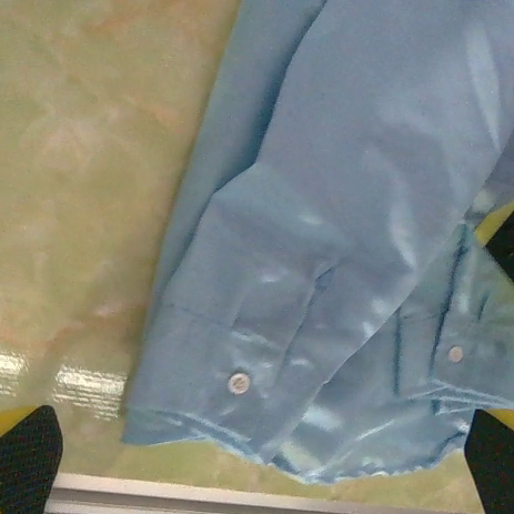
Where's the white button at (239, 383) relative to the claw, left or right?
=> Left, no doubt.
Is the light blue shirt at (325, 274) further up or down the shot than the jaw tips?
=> The light blue shirt at (325, 274) is further up in the shot.
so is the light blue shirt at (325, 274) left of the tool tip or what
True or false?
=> False.
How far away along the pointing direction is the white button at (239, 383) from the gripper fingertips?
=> Around 11.4 centimetres forward.
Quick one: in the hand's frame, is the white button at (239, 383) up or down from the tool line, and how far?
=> The gripper's vertical error to the white button at (239, 383), expressed in its own frame, is 10.5 centimetres down.
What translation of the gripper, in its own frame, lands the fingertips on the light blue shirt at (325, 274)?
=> You'd move 3.8 centimetres right, 6.5 centimetres down and 16.7 centimetres forward.
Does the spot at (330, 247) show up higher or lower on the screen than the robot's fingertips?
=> In the 2D image, the spot at (330, 247) appears higher than the robot's fingertips.
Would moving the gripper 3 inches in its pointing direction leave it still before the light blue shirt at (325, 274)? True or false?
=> True.
